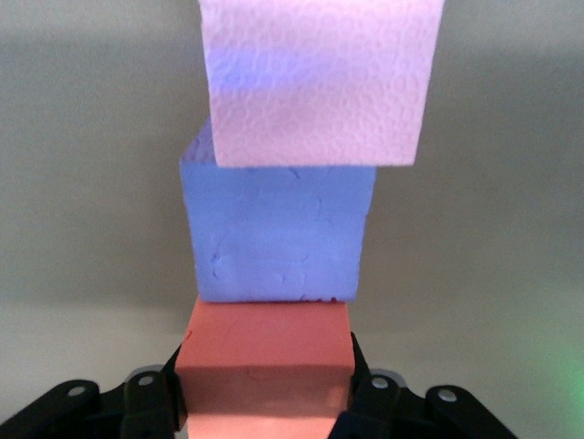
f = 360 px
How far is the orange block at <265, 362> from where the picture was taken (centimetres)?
The range from the camera to the orange block at <265, 362> is 11.7 centimetres.
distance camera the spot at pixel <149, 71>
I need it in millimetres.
Looking through the camera, the spot at pixel <149, 71> is about 148 millimetres away.
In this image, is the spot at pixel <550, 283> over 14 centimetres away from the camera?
yep
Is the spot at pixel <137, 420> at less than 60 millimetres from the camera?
nope
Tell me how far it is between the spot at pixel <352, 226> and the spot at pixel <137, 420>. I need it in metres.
The segment joining the spot at pixel <352, 226> and the spot at pixel <137, 420> has a length of 0.087 metres.
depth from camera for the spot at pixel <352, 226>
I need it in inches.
The camera is separated from the spot at pixel <352, 226> by 5.1 inches.
